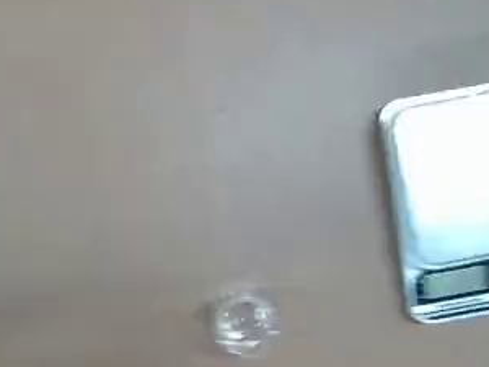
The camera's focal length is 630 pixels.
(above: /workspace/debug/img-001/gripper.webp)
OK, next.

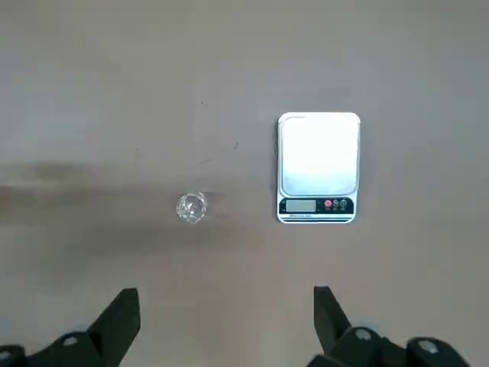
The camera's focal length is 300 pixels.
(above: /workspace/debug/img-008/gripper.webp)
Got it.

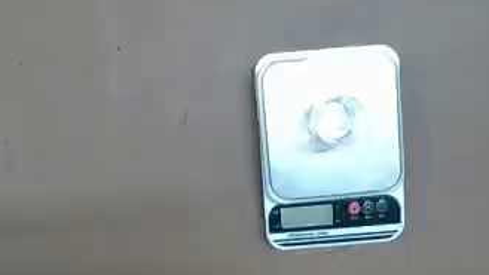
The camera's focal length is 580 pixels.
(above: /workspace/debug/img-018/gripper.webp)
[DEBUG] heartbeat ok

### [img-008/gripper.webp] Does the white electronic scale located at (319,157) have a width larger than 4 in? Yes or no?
Yes

